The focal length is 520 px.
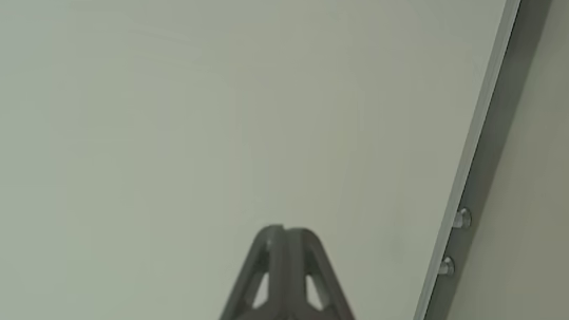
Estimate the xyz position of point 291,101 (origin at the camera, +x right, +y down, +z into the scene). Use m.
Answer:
(0.010, -0.074, 0.671)

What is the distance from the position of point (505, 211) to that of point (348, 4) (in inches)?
14.66

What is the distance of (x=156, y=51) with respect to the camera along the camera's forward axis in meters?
0.623

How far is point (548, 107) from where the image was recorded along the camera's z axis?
26.01 inches

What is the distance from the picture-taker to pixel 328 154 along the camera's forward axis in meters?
0.710

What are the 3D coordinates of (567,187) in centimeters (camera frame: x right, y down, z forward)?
(33.9, 3.3, 62.3)

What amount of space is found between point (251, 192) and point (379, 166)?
7.20 inches

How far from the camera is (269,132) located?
2.249 ft

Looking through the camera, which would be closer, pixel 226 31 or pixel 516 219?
pixel 226 31

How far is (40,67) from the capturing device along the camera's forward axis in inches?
24.04

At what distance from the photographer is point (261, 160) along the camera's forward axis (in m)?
0.702

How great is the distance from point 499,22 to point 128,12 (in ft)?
1.478

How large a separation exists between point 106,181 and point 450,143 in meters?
0.473

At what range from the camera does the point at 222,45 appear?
631mm

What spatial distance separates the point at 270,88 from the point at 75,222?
32.6 centimetres

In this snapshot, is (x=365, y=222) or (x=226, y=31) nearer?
(x=226, y=31)

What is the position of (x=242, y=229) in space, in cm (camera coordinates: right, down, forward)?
(-6.1, 10.1, 74.2)

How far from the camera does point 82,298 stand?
0.745m

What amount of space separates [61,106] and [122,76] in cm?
8.6

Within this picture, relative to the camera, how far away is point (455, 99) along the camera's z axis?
27.43 inches
